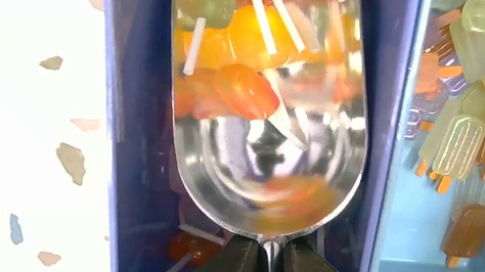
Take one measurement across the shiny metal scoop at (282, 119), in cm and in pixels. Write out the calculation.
Actual size: about 5.8 cm
Edges: (174, 126), (365, 114)
Size in pixels = sqrt((365 - 174)^2 + (126 - 114)^2) = 191 px
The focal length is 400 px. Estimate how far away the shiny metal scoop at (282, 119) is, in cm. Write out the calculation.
Distance from the camera = focal length * actual size / size in pixels = 400 * 5.8 / 191 = 12.1 cm
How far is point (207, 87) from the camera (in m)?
0.122
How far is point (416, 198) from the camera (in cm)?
18.6
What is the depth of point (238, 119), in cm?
12.2
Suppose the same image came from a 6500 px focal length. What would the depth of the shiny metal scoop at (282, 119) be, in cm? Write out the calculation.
Distance from the camera = focal length * actual size / size in pixels = 6500 * 5.8 / 191 = 197.4 cm
